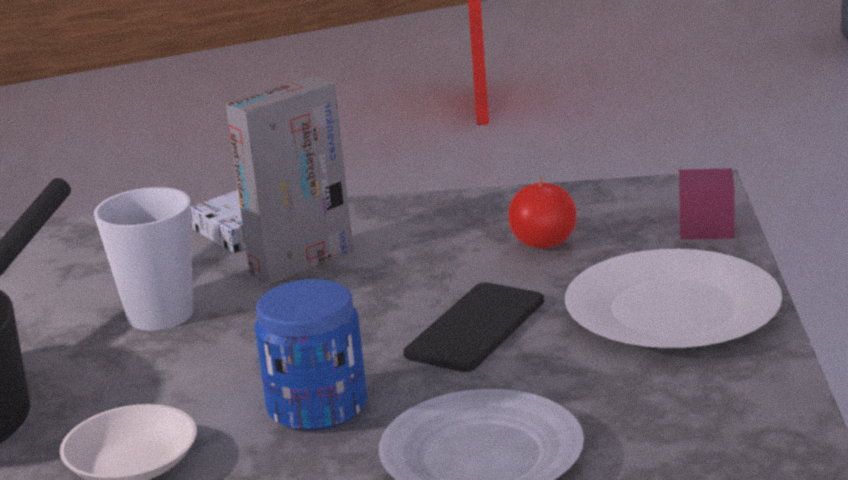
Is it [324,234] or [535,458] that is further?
[324,234]

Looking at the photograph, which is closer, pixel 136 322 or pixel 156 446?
pixel 156 446

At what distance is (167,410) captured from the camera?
135.5 centimetres

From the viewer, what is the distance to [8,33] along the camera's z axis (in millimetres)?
4915

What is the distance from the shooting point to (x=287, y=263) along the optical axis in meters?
1.61

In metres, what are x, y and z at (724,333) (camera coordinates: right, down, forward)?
(0.263, 0.082, 1.418)

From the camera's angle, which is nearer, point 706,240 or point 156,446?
point 156,446

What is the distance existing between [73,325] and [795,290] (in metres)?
2.10

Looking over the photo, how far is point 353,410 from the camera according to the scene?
4.437 ft

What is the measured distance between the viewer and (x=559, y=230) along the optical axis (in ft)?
5.25

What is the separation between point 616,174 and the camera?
13.017 ft

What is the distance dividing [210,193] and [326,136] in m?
2.51

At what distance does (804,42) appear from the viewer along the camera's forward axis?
15.541ft

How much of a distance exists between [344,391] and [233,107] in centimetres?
34.5

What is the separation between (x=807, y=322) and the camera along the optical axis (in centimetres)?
321.9

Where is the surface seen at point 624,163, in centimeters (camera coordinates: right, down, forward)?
(49.8, -19.0, 402.6)

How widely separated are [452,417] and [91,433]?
300 millimetres
